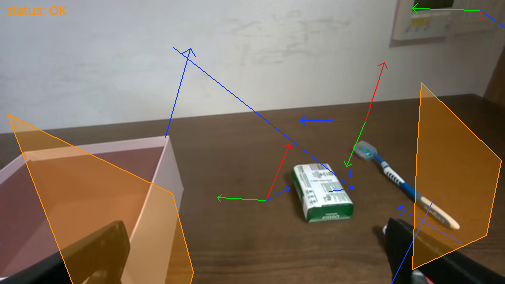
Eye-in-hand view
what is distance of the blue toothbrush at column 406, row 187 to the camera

The camera's distance to the blue toothbrush at column 406, row 187 comes out to 34.0 cm.

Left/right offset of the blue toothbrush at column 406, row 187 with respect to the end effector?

The side offset from the fingertips to the blue toothbrush at column 406, row 187 works out to 20.8 cm right.

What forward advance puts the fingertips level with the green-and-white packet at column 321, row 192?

The forward offset of the green-and-white packet at column 321, row 192 from the gripper's fingertips along the gripper's axis is 19.3 cm.

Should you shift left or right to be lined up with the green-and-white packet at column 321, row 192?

The lateral correction needed for the green-and-white packet at column 321, row 192 is to the right.

